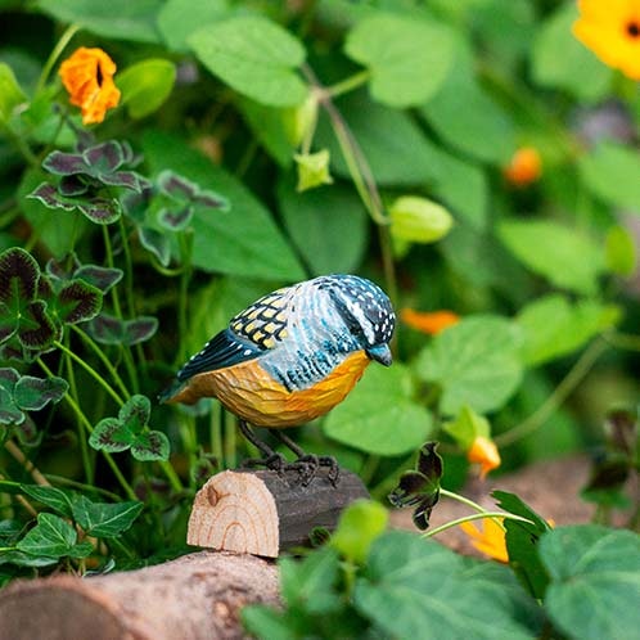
### how far away is the spotted pardalote figurine from the camera in this shot
69.3 cm

### I'm curious how wide the weathered log at (267, 509) is.
3.3 cm

### Which is closer to the camera if you compare the weathered log at (267, 509) and the green leaf at (228, 229)?
the weathered log

